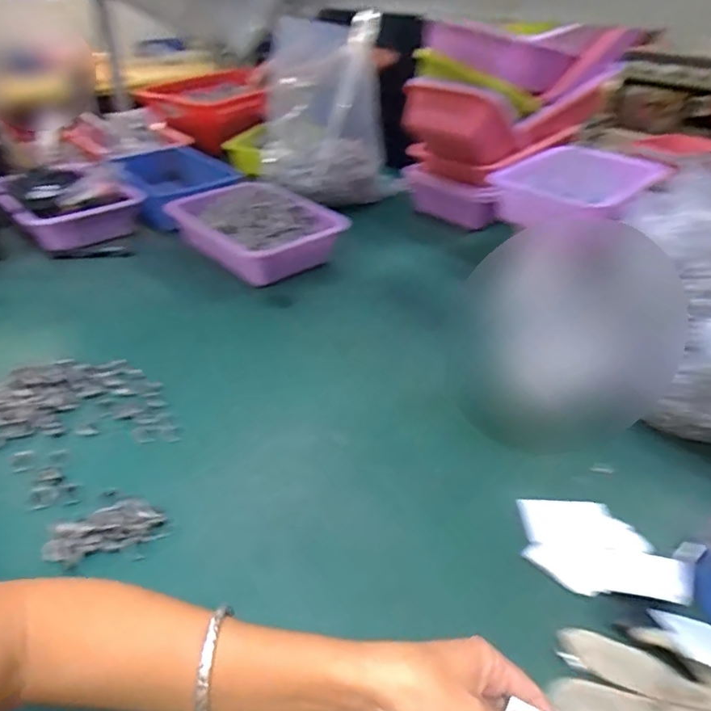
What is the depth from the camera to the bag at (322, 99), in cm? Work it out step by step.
Edge pixels: (330, 22), (330, 206)
Physical size across the view ≈ 39.6 cm
Size in the image = 206 − 22 = 184 px
Focal length ≈ 540 px
Depth = focal length × physical size ÷ size in the image = 540 × 39.6 ÷ 184 = 116.2 cm
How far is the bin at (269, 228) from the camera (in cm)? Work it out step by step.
Edge pixels: (175, 200), (322, 265)
Physical size across the view ≈ 30.6 cm
Size in the image = √((322 − 175)² + (265 − 200)²) = 161 px
Depth = focal length × physical size ÷ size in the image = 540 × 30.6 ÷ 161 = 102.6 cm
